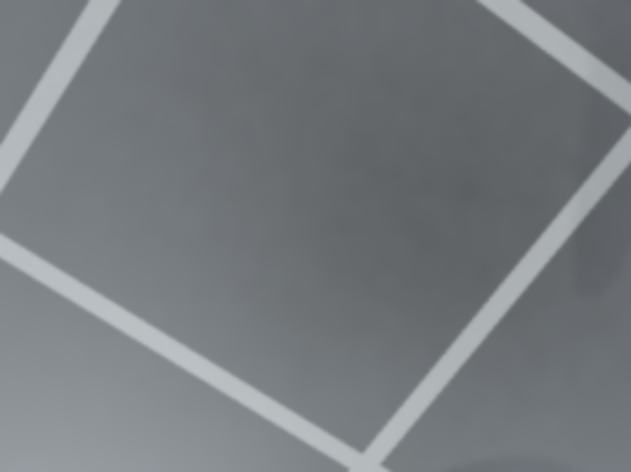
<question>Give me the depth of pixel (67, 374).</question>
<answer>167 mm</answer>
<question>Need depth of pixel (150, 359) from the camera.</question>
<answer>165 mm</answer>
<question>I want to know how far pixel (124, 470) is from the camera.</question>
<answer>171 mm</answer>
<question>distance from camera to pixel (497, 336)?</question>
<answer>162 mm</answer>
